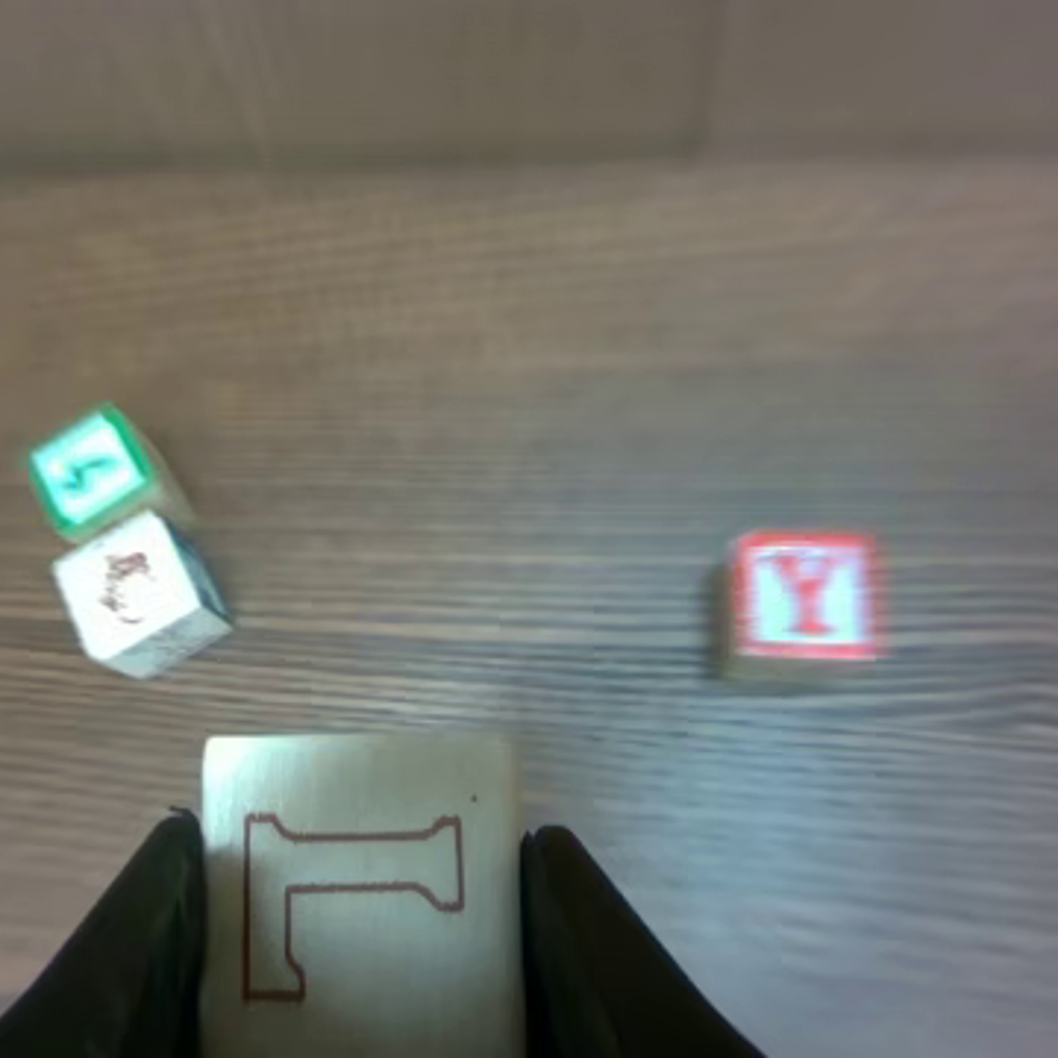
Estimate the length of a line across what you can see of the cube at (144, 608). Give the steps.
Physical span ≈ 3.9 cm
Opposite edges: (104, 536), (175, 661)
Apparent span = √((175 − 104)² + (661 − 536)²) = 144 px
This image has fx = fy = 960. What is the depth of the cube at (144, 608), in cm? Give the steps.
Depth = focal length × physical span / apparent span = 960 × 3.9 / 144 = 26.0 cm
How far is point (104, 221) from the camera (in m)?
0.33
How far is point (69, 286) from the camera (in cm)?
32.7
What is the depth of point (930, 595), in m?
0.24
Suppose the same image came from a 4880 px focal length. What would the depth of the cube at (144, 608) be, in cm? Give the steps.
Depth = focal length × physical span / apparent span = 4880 × 3.9 / 144 = 132.2 cm
